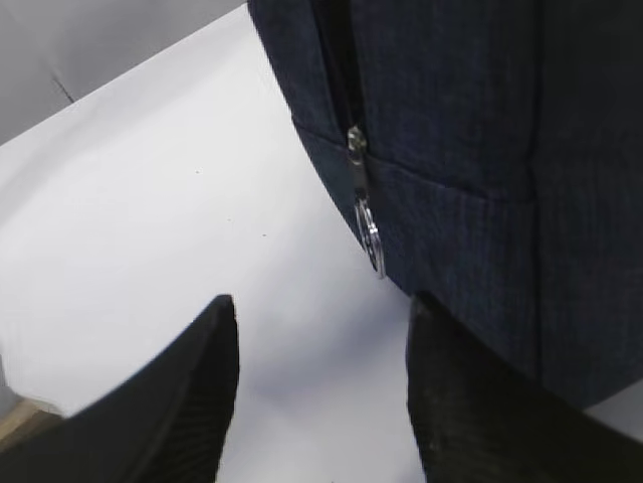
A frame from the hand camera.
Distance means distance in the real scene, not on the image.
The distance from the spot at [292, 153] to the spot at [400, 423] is 22 centimeters.
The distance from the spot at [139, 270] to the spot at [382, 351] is 18 centimeters.
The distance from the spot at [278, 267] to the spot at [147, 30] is 89 centimeters.
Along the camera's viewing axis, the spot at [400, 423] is 18 centimeters out.
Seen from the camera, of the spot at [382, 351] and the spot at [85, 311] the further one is the spot at [85, 311].
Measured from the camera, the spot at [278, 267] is 27 centimeters away.
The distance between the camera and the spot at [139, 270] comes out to 31 centimeters.
